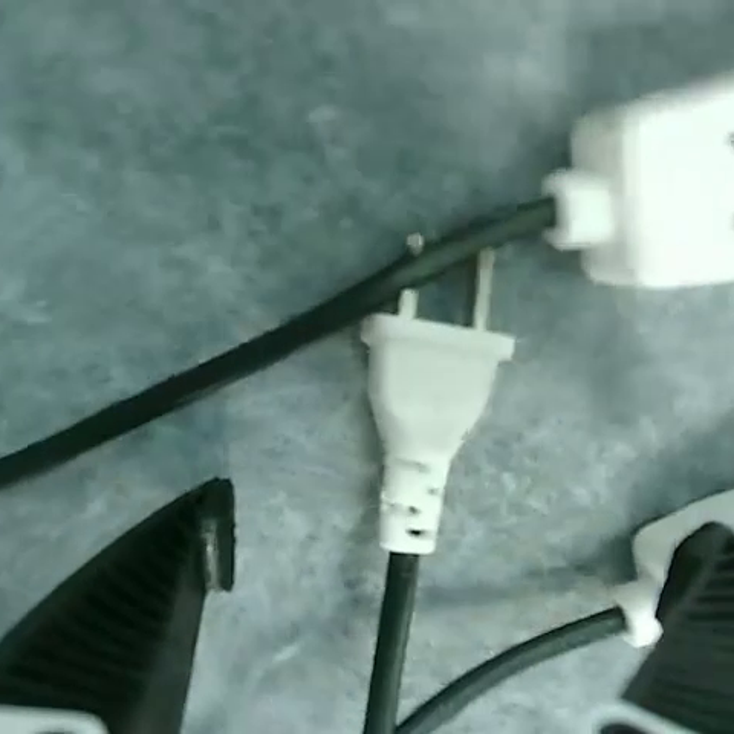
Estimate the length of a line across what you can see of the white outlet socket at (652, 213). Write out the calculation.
Physical span ≈ 2.9 cm
Edge pixels: (652, 95), (652, 288)
Apparent span = 288 - 95 = 193 px
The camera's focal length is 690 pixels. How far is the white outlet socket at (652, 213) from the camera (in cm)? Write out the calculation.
Distance = focal length × physical span / apparent span = 690 × 2.9 / 193 = 10.4 cm
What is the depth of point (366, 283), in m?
0.116
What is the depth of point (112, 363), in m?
0.117
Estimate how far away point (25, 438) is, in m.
0.118
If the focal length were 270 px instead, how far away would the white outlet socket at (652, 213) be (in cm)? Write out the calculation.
Distance = focal length × physical span / apparent span = 270 × 2.9 / 193 = 4.1 cm
